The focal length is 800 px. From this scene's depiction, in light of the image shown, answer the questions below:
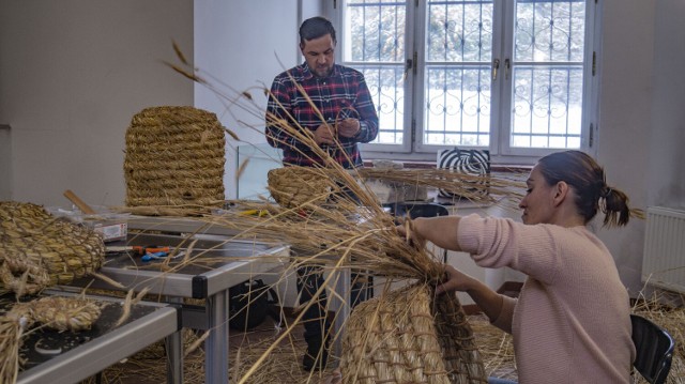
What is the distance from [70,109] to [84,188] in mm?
411

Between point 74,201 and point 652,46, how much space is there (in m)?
3.43

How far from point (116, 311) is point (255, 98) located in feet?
10.5

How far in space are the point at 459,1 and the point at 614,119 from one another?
1.29m

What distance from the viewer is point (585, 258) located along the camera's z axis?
159cm

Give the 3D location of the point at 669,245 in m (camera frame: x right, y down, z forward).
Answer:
(1.77, 0.29, 4.31)

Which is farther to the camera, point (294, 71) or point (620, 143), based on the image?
point (620, 143)

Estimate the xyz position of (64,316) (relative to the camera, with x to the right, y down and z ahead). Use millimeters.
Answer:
(-435, 194, 1248)

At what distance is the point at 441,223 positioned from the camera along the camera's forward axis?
5.12 ft

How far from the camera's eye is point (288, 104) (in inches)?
134

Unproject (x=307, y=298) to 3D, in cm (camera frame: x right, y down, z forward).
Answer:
(-14, 44, 329)

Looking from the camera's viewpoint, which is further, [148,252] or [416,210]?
[416,210]

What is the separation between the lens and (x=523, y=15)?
5094 millimetres

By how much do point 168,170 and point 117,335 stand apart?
107 cm

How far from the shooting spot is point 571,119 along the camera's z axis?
5.11 m

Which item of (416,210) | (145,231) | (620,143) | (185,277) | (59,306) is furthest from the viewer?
(620,143)

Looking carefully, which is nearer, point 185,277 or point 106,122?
point 185,277

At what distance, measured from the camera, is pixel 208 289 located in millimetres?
1589

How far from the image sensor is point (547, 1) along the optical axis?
506 centimetres

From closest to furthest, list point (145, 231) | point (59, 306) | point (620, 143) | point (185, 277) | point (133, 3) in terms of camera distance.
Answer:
1. point (59, 306)
2. point (185, 277)
3. point (145, 231)
4. point (133, 3)
5. point (620, 143)

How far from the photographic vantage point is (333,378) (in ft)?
5.12

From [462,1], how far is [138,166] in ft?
11.1

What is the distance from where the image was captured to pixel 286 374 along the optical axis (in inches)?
131
